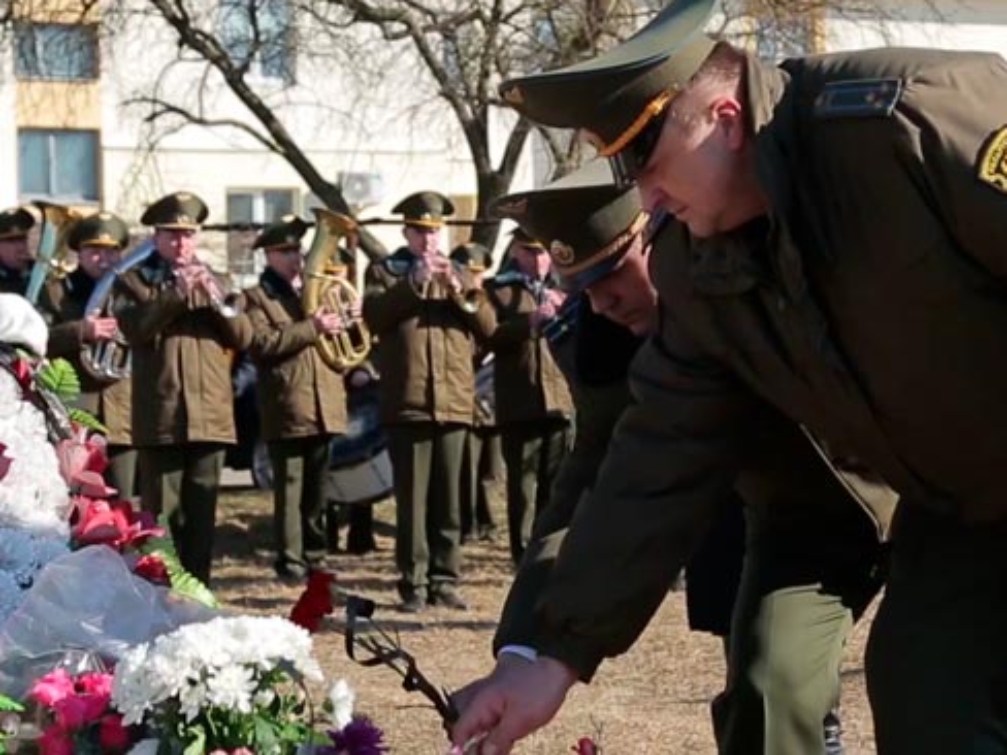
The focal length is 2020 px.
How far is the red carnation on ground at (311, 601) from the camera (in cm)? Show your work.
Edges: (330, 572), (302, 628)
True size ≈ 12.0 cm
Size in the image = √((330 - 302)² + (628 - 572)²) = 63 px
Depth = focal length × true size / size in the image = 2020 × 12.0 / 63 = 384.8 cm
